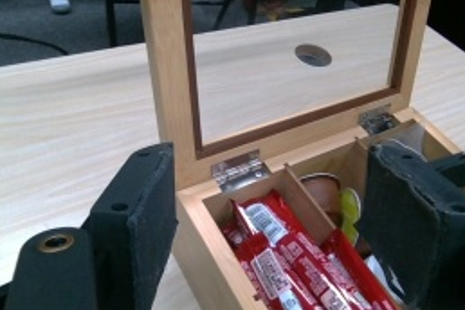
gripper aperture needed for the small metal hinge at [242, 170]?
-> 0.019 meters
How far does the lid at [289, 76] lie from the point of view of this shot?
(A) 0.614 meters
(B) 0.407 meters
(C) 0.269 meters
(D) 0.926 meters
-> (C)
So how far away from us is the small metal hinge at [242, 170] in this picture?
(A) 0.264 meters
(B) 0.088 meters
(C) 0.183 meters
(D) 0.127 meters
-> (A)
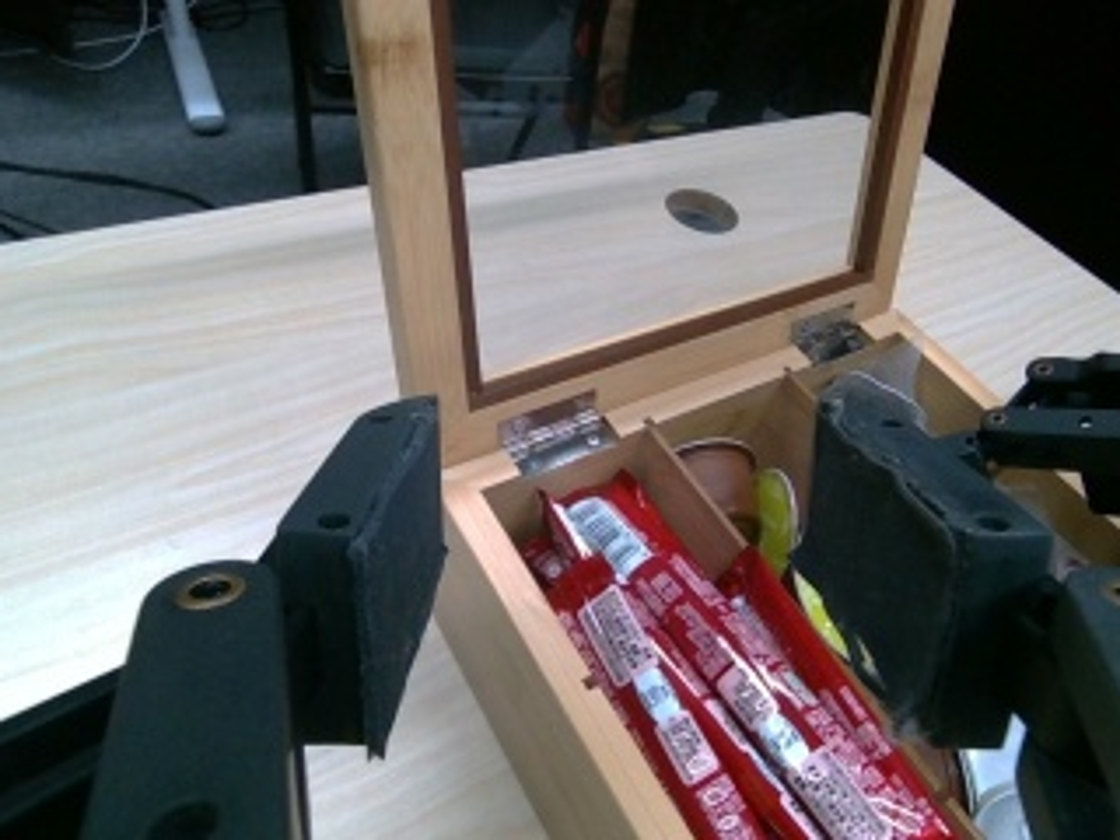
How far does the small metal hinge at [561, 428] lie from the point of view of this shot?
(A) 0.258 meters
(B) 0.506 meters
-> (A)
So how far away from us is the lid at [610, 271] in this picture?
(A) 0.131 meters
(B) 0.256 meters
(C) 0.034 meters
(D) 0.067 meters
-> (B)
